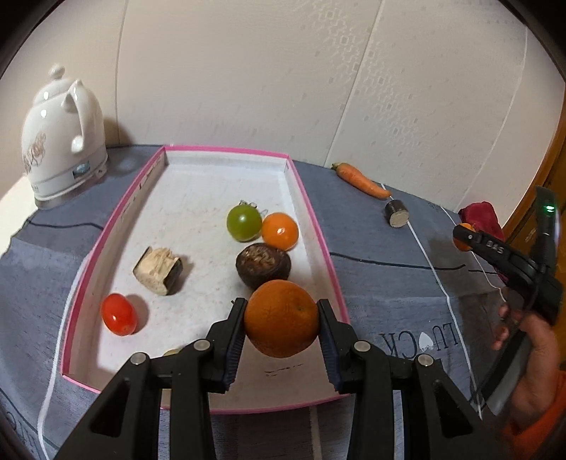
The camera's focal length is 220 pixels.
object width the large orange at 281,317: 0.04 metres
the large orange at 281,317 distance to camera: 0.09 metres
